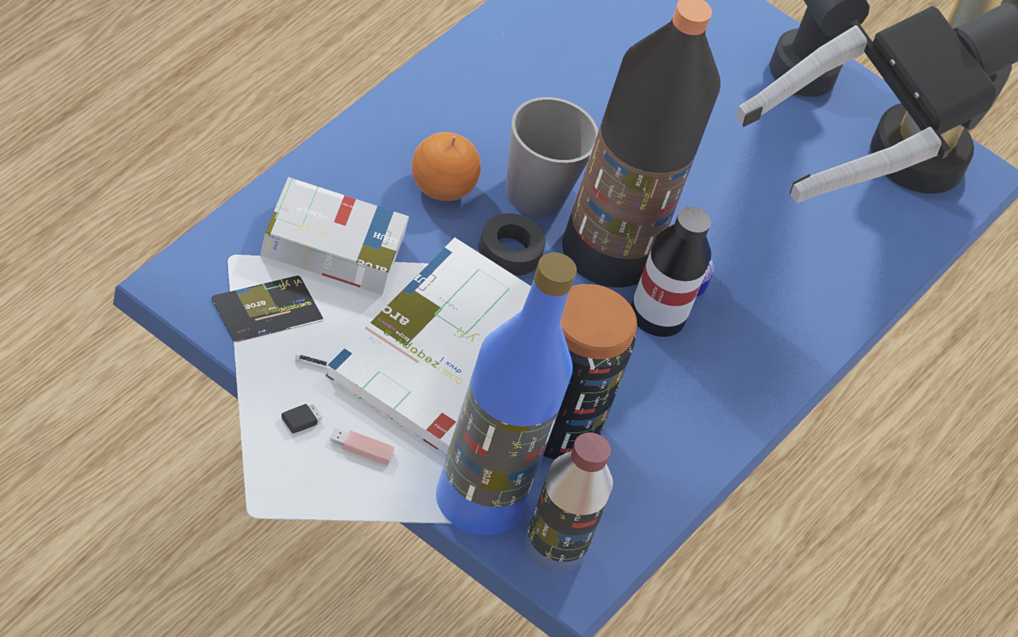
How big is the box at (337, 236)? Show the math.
Real span ≈ 11.5 cm
Edges: (272, 215), (396, 256)
Span in the image = √((396 - 272)² + (256 - 215)²) = 131 px
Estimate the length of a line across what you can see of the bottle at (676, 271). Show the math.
Real span ≈ 5.1 cm
Edges: (647, 260), (701, 281)
Span in the image = √((701 - 647)² + (281 - 260)²) = 58 px
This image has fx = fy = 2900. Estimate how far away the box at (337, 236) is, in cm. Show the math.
Depth = focal length × real span / span in the image = 2900 × 11.5 / 131 = 254.6 cm
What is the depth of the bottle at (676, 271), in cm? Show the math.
Depth = focal length × real span / span in the image = 2900 × 5.1 / 58 = 255.0 cm
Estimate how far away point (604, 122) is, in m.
2.531
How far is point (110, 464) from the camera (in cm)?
333.5
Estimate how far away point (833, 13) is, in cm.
276.6
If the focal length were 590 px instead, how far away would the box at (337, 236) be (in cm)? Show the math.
Depth = focal length × real span / span in the image = 590 × 11.5 / 131 = 51.8 cm
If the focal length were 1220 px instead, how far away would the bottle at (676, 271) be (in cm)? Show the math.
Depth = focal length × real span / span in the image = 1220 × 5.1 / 58 = 107.3 cm
